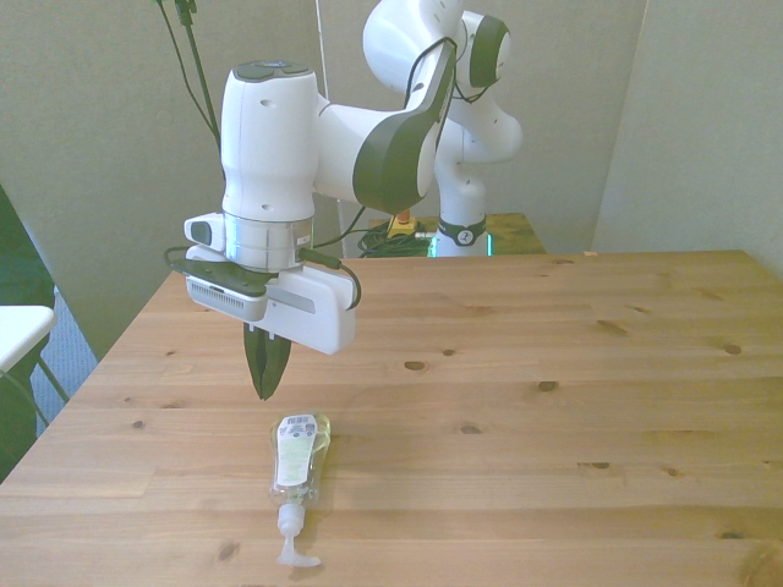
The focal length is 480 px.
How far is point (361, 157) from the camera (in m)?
0.45
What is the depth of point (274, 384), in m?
0.55
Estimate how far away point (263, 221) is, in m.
0.43
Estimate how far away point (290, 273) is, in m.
0.46
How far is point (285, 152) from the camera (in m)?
0.41
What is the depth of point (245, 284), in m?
0.49
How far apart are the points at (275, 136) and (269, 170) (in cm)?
2.9
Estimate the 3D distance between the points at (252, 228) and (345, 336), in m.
0.14
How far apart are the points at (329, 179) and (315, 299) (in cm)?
12.2
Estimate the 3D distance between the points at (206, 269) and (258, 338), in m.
0.09
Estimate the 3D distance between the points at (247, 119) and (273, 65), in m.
0.05
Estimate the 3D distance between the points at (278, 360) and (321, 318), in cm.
10.7
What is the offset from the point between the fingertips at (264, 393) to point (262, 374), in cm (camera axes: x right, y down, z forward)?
0.4, -2.6, -2.5
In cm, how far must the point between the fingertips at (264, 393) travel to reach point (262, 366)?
4.7
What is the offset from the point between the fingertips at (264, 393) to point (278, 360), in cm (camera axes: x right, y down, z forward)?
2.2, -4.2, -2.6
